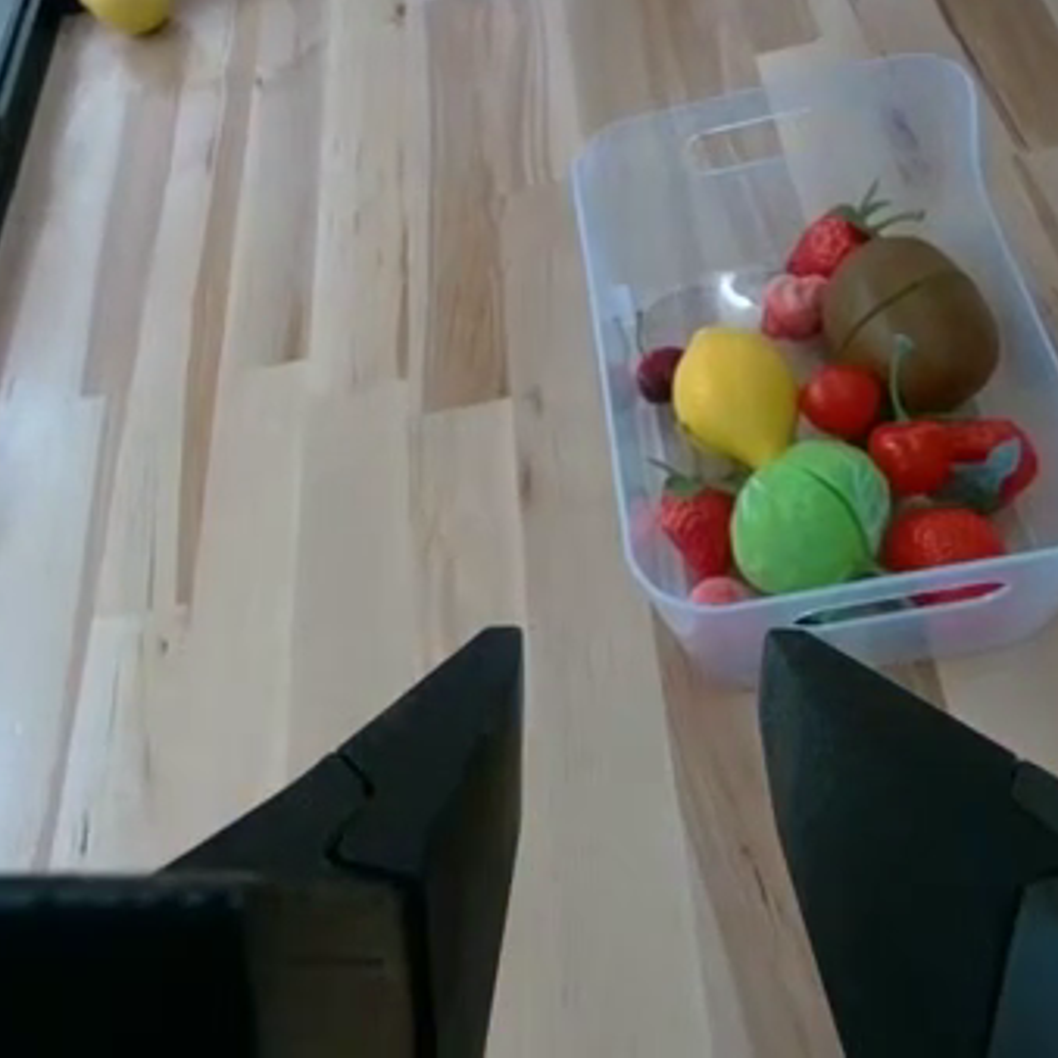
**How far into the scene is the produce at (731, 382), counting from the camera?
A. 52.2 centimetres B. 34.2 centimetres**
B. 34.2 centimetres

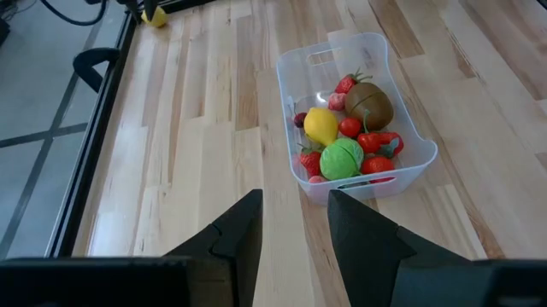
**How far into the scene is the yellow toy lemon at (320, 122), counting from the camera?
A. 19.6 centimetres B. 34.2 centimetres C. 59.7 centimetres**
B. 34.2 centimetres

